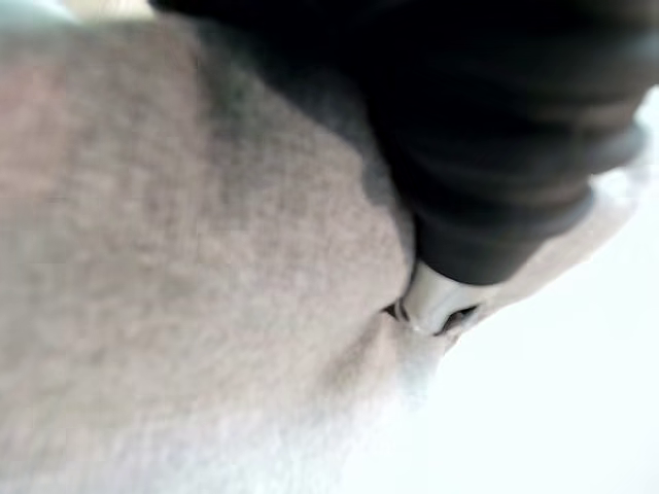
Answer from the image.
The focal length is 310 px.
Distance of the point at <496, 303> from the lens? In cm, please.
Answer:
approximately 11.3 centimetres
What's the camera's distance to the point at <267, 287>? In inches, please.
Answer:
approximately 2.5 inches
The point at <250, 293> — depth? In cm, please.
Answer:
approximately 6.3 centimetres
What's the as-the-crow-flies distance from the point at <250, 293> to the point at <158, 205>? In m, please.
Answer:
approximately 0.023 metres
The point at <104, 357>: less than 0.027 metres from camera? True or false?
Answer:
false
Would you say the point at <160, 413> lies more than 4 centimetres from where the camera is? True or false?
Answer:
true
